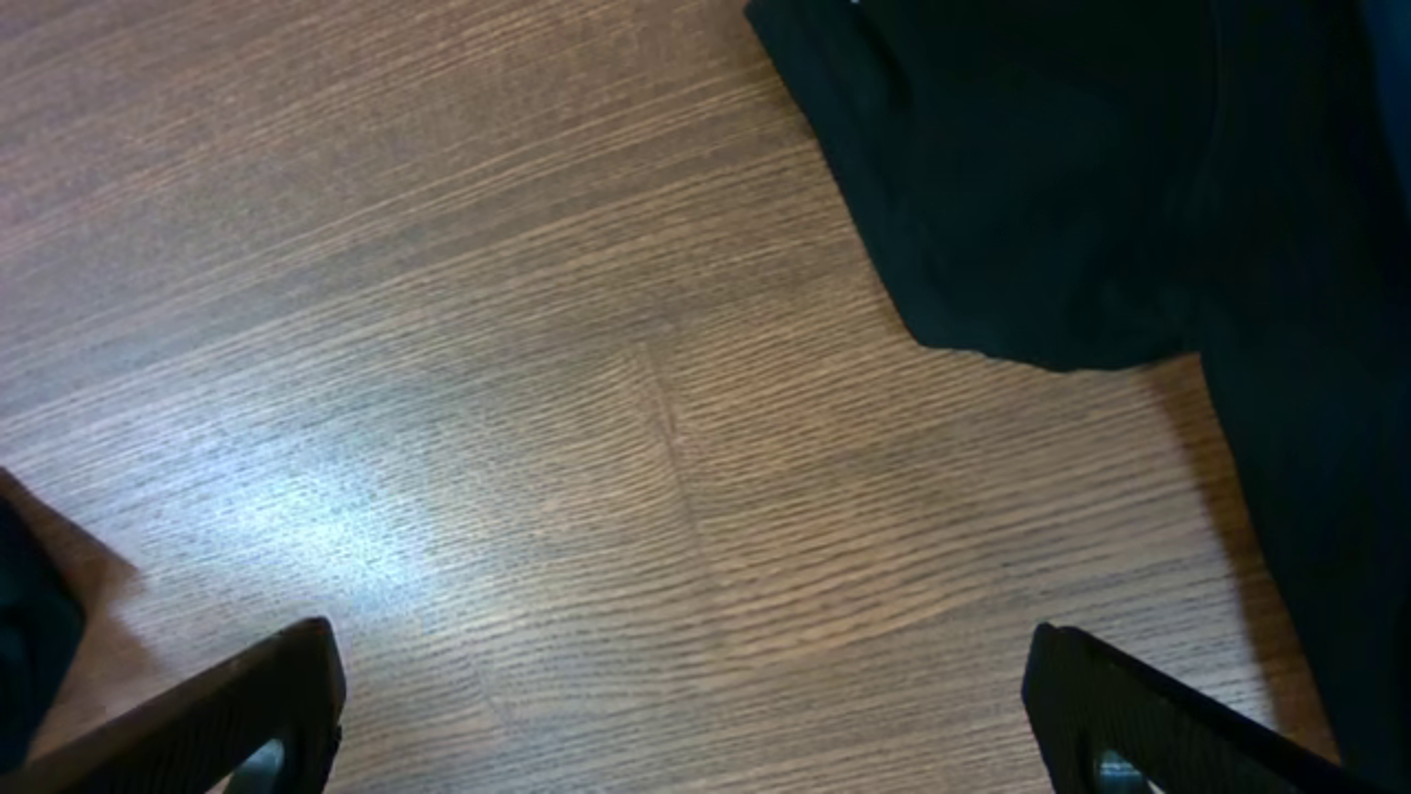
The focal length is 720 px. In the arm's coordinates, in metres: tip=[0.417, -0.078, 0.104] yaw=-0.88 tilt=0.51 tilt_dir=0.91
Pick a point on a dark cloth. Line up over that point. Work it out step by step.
Dark cloth: at (40, 616)
Where the gripper would land: (746, 542)
Offset right in the image ≈ -0.239 m
Offset up in the image ≈ -0.032 m
Image right, in the arm's axes = (cos(yaw), sin(yaw)) = (cos(-0.88), sin(-0.88)) = (0.637, -0.771)
Image up, in the arm's axes = (-sin(yaw), cos(yaw)) = (0.771, 0.637)
Move = offset right × image right + offset up × image up = -0.239 × (0.637, -0.771) + (-0.032) × (0.771, 0.637) = (-0.177, 0.164) m
Target = tip + move = (0.417, -0.078) + (-0.177, 0.164) = (0.240, 0.086) m
Length of the move = √((-0.177)² + 0.164²) = 0.241 m
Lined up before moving (within 0.02 m)? 0.241 ≥ 0.02, so no
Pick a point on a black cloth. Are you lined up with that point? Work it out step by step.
Black cloth: at (1110, 162)
Where the gripper would land: (746, 542)
Offset right in the image ≈ 0.094 m
Offset up in the image ≈ 0.103 m
Image right, in the arm's axes = (cos(yaw), sin(yaw)) = (cos(-0.88), sin(-0.88)) = (0.637, -0.771)
Image up, in the arm's axes = (-sin(yaw), cos(yaw)) = (0.771, 0.637)
Move = offset right × image right + offset up × image up = 0.094 × (0.637, -0.771) + 0.103 × (0.771, 0.637) = (0.139, -0.007) m
Target = tip + move = (0.417, -0.078) + (0.139, -0.007) = (0.556, -0.085) m
Length of the move = √(0.139² + (-0.007)²) = 0.139 m
Lined up (within 0.02 m)? 0.139 ≥ 0.02, so no
